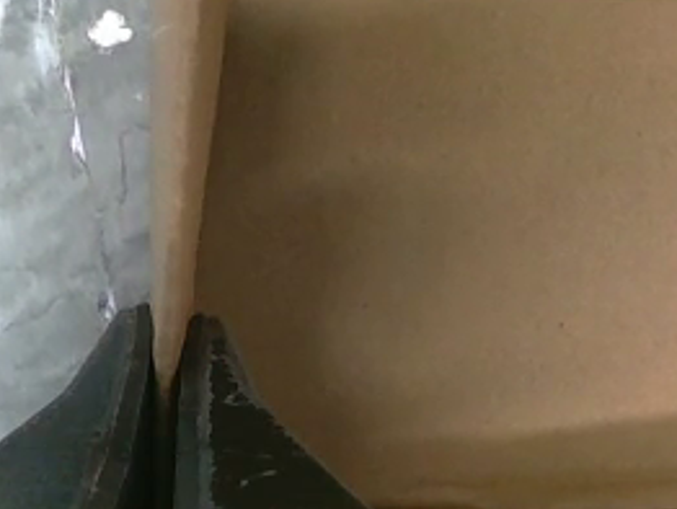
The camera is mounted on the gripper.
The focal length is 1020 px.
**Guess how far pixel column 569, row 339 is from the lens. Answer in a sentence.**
From where the picture was taken, pixel column 569, row 339 is about 0.187 m away.

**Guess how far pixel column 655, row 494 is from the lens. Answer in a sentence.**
From where the picture was taken, pixel column 655, row 494 is about 0.196 m away.

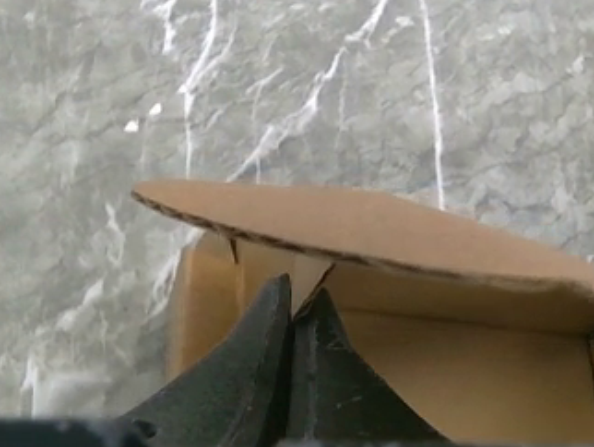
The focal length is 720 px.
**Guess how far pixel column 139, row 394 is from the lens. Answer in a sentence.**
From where the picture was taken, pixel column 139, row 394 is about 0.218 m away.

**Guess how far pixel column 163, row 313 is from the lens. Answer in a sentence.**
From where the picture was taken, pixel column 163, row 313 is about 0.227 m away.

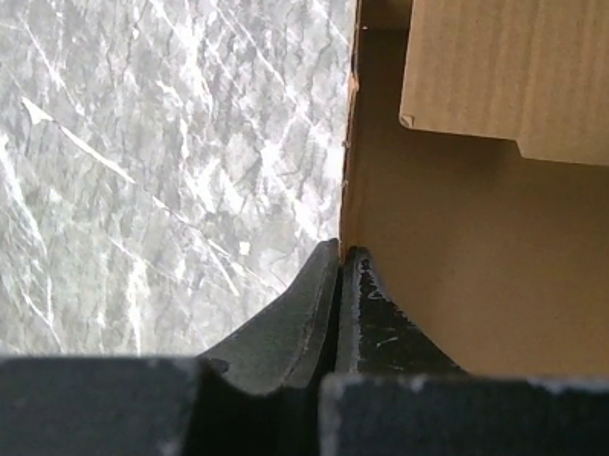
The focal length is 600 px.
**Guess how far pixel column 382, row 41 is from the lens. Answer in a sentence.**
From where the picture was taken, pixel column 382, row 41 is about 0.169 m away.

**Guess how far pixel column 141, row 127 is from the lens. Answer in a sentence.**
From where the picture was taken, pixel column 141, row 127 is about 0.309 m away.

